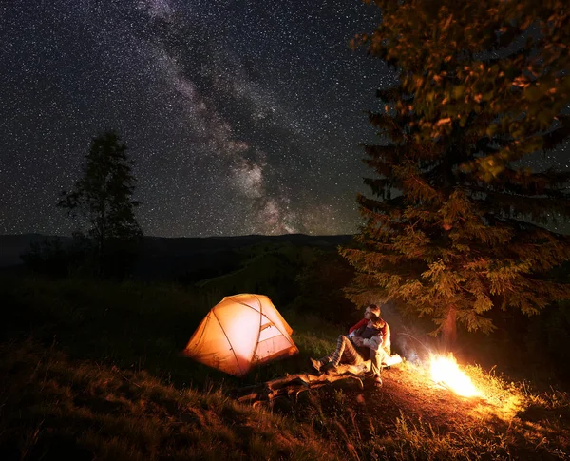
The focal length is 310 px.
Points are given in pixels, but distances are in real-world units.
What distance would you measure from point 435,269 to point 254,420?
6.01 metres

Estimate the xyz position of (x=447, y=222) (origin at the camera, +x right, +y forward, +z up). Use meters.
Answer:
(4.70, 8.98, 0.22)

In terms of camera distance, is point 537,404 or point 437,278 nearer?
point 537,404

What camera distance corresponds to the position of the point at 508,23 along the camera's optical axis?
3268 mm

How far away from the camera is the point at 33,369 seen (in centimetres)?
499

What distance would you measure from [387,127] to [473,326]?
6.55 meters

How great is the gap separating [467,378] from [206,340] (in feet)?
22.3

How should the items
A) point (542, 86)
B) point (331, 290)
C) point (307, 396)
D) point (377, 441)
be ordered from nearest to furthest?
1. point (542, 86)
2. point (377, 441)
3. point (307, 396)
4. point (331, 290)

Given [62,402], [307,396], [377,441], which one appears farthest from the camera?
[307,396]

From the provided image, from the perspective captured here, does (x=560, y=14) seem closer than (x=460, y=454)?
Yes

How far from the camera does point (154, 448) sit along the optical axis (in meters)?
3.51

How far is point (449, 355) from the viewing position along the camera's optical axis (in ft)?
28.0

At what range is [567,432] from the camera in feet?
17.9

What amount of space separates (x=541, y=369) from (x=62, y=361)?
2240cm

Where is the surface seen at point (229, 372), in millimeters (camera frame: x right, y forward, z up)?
(-1432, 8023, -3648)

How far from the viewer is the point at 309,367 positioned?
8.50 m

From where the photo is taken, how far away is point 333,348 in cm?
1077

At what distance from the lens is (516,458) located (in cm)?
465

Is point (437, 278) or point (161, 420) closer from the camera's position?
point (161, 420)

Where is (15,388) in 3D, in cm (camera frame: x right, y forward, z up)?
(-367, 424, -215)

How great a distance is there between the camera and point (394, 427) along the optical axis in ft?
17.9

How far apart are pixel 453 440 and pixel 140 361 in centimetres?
609

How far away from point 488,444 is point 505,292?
18.2ft
